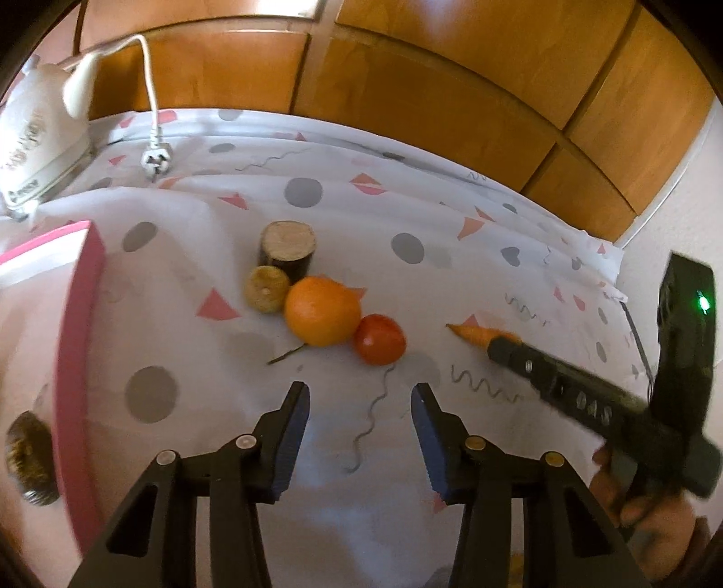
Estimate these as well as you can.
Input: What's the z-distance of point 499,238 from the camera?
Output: I'd estimate 26.6 cm.
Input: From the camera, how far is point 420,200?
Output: About 23.7 cm.
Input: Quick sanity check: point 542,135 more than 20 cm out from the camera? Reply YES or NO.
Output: YES.
